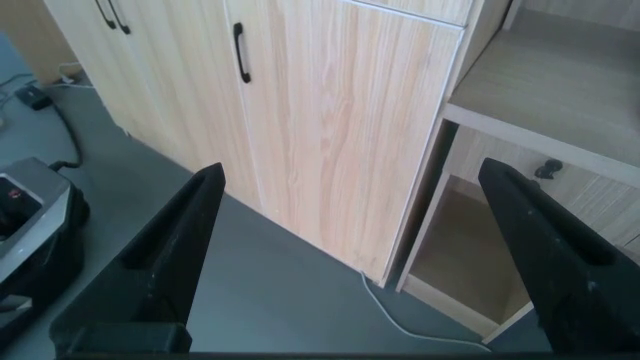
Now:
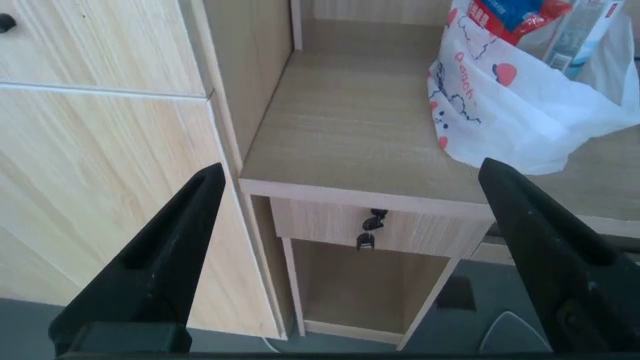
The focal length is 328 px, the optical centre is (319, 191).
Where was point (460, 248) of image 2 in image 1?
[621, 229]
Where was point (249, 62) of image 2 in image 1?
[487, 16]
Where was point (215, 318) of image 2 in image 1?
[339, 238]
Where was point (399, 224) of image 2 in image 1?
[568, 183]
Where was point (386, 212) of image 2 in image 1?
[562, 166]
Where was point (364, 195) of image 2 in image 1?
[552, 142]
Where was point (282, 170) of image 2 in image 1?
[483, 107]
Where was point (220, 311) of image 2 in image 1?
[348, 233]
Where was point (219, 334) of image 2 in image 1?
[328, 260]
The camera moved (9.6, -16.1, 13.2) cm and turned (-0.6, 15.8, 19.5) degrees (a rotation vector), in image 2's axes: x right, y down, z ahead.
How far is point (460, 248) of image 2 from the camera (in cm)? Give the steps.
In image 1: (621, 229)
Lens distortion: small
Without the rotation = (621, 229) rotated by (0.6, -15.8, -19.5) degrees = (482, 148)
Shift in y = 148 - 248 = -100 px
Pixels from centre = 148 - 191 = -43 px
Depth = (focal length × move down - pixels from centre × move ahead) / shift = (328 × (-16.1) - (-43) × 13.2) / (-100) = (-5280.8 - (-567.6)) / (-100) = -4713.2 / (-100) = 47.1 cm
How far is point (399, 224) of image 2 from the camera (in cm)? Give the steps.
In image 1: (568, 183)
Lens distortion: small
Without the rotation = (568, 183) rotated by (0.6, -15.8, -19.5) degrees = (435, 124)
Shift in y = 124 - 224 = -100 px
Pixels from centre = 124 - 191 = -67 px
Depth = (focal length × move down - pixels from centre × move ahead) / shift = (328 × (-16.1) - (-67) × 13.2) / (-100) = (-5280.8 - (-884.4)) / (-100) = -4396.4 / (-100) = 44.0 cm
